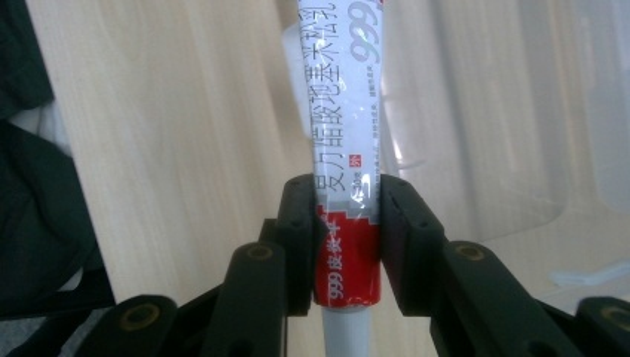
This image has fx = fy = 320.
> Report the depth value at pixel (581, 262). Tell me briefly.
Close to 30.3cm.
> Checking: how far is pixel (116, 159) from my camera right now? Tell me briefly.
24.8cm, roughly.
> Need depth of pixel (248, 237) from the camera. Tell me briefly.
26.6cm, roughly.
